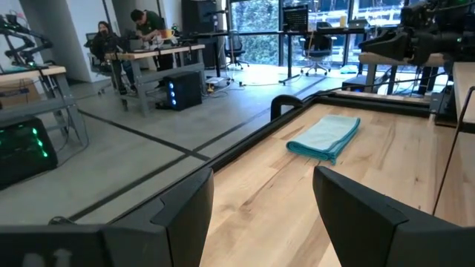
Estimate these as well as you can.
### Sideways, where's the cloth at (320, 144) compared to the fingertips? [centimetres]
About 15.4 cm to the right, I think.

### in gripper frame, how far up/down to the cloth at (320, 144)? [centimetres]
Shift 12.8 cm down.

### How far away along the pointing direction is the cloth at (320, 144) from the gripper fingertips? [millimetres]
360 mm forward.

